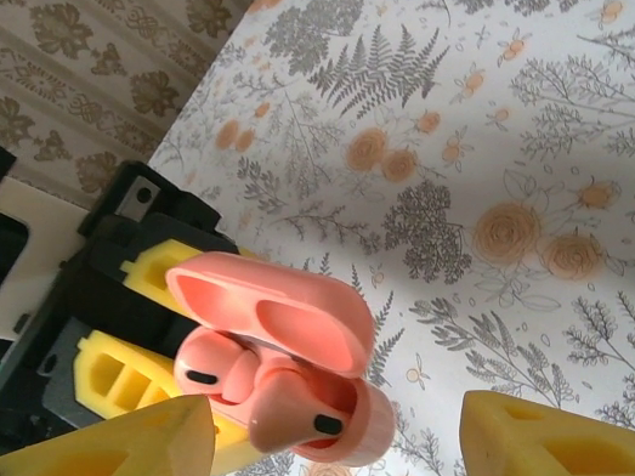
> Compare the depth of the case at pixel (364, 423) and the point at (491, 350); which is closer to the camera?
The case at pixel (364, 423).
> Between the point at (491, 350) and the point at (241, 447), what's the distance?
7.2 inches.
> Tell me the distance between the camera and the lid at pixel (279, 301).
4.0 inches.
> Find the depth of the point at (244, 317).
4.5 inches.
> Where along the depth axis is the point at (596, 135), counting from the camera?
10.8 inches.
